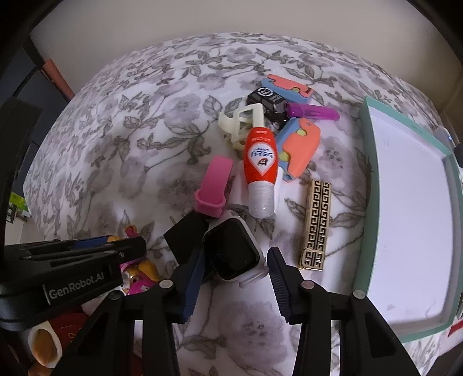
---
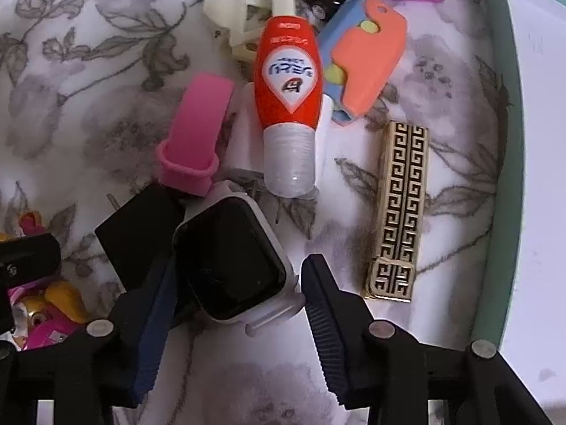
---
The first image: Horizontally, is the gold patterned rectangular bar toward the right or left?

Right

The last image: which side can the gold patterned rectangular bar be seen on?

Right

